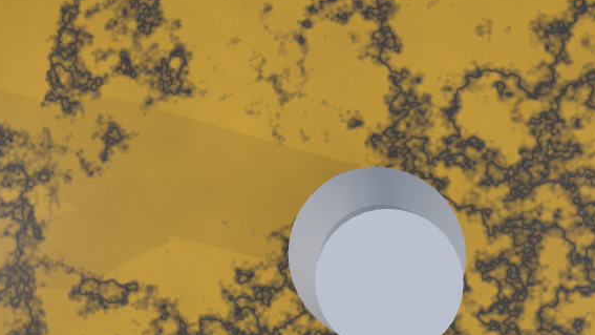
From the viewpoint of this photo, the bottle at 379,259 is 9.1 cm away.
The straight-line distance between the point at 515,228 and the bottle at 379,259 is 11.8 cm.
The segment joining the point at 21,185 and the point at 71,276 has a length of 4.7 cm.
Between the point at 408,141 and the point at 320,224, the more distant from the lens is the point at 408,141.
Measured from the camera, the point at 515,228 is 18.3 cm away.
The point at 217,265 has a depth from the camera of 19.4 cm.
